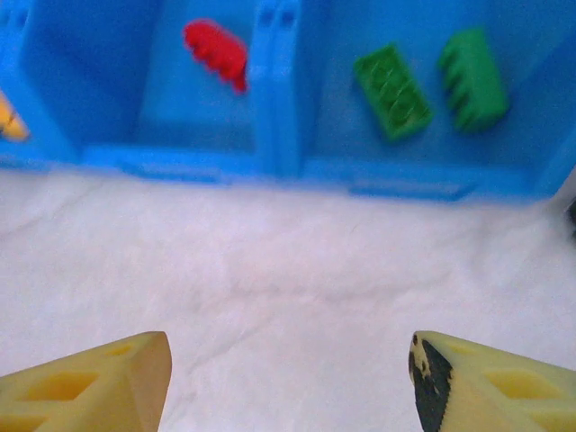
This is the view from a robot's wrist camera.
sensor-to-blue bin at [333, 143] distance:
26.8 cm
the green lego at [394, 96] distance from viewpoint:
25.0 cm
the green lego at [394, 96] length estimate:
6.6 cm
